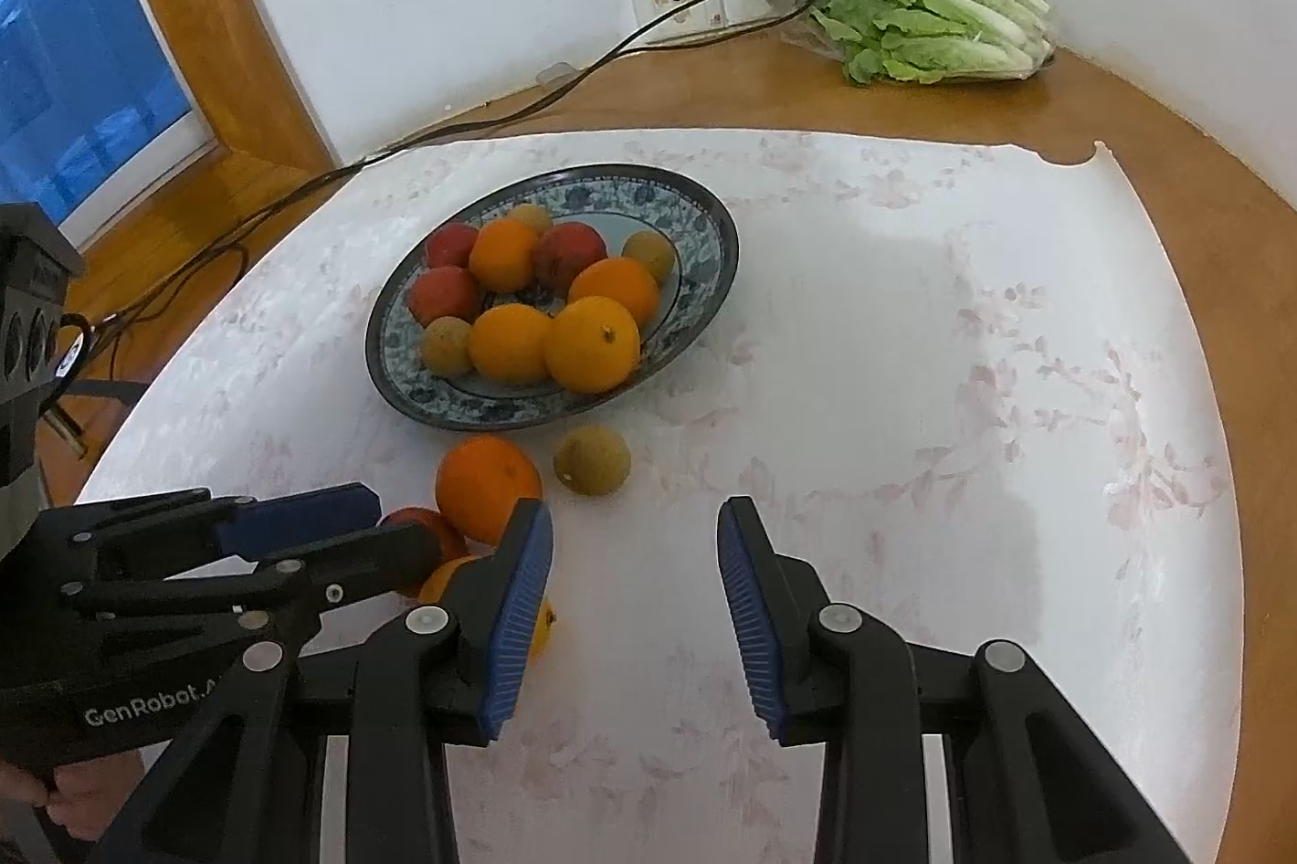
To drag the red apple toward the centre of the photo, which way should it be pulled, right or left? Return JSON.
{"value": "right"}
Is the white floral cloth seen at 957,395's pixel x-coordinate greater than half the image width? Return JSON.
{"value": "yes"}
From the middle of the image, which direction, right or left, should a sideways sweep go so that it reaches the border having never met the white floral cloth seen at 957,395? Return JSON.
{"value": "left"}
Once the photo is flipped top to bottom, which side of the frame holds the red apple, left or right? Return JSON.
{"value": "left"}
